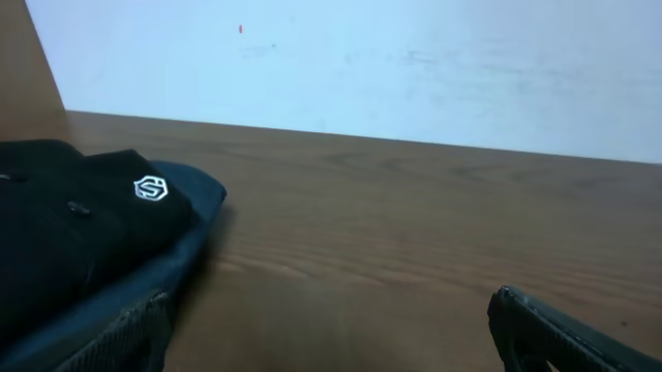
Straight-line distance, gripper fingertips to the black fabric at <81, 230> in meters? 0.165
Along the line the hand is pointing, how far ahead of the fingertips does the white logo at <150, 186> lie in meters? 0.144
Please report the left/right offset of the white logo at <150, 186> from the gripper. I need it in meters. left: 0.130
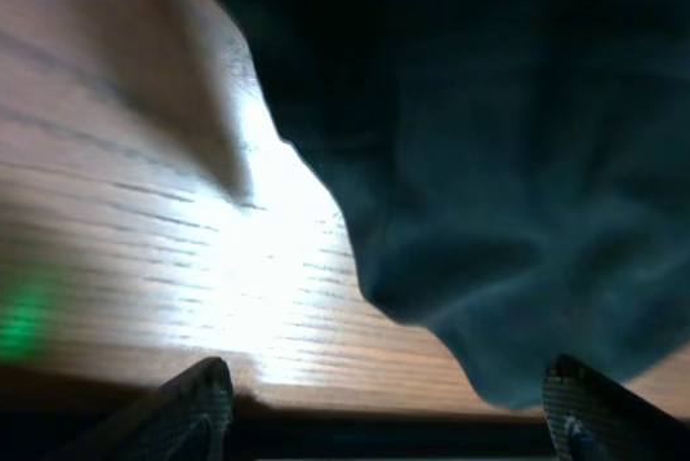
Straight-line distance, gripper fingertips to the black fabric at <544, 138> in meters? 0.077
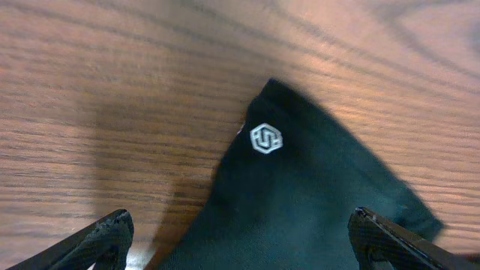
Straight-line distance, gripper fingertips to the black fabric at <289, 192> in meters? 0.067
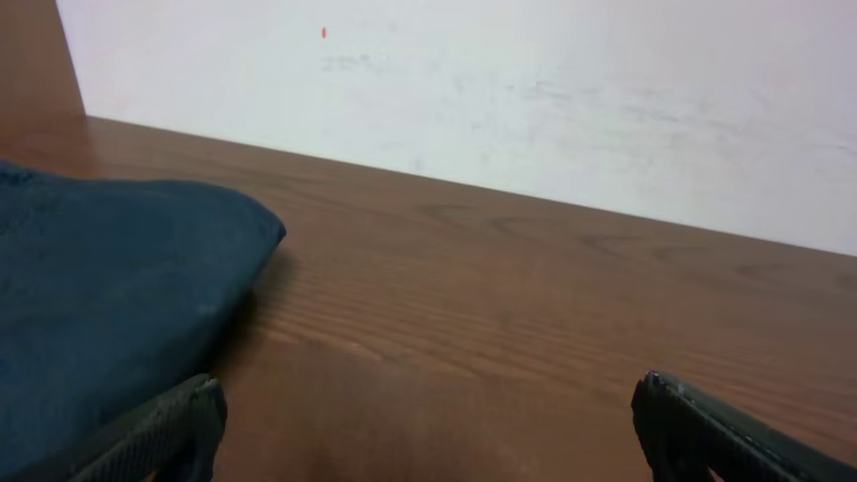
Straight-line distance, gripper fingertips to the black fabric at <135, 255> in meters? 0.238
